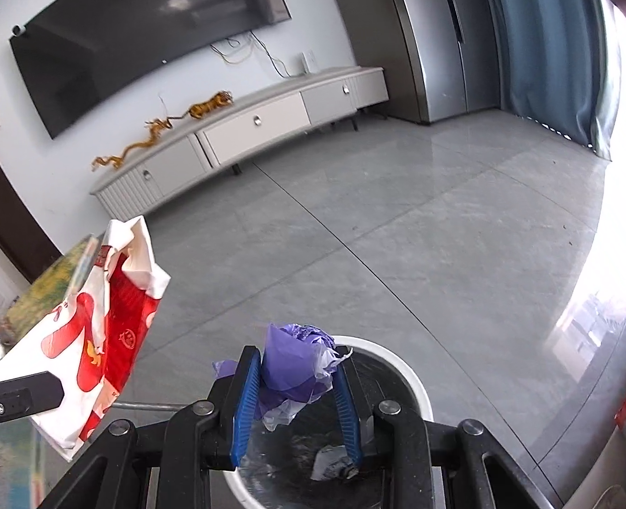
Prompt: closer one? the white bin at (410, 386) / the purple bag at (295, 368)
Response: The purple bag.

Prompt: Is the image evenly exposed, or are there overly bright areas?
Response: The image is mostly well lit, but the right edge is overly bright where light reflects off the glossy floor.

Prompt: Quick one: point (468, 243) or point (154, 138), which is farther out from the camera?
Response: Point (154, 138).

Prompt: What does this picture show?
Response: The picture shows a gripper holding a crumpled purple wrapper over a waste bin in a tiled living area.

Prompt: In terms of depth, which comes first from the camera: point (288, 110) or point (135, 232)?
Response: Point (135, 232).

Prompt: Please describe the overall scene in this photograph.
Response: The scene is an indoor room with glossy grey floor tiles, a long low cabinet beneath a wall-mounted television, and a blue curtain. In the foreground, a black gripper with blue finger pads holds a crumpled purple wrapper above a round bin with a white rim. A red and white package is visible on the left.

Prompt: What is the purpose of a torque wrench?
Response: A torque wrench is used to tighten a fastener to a specified torque.

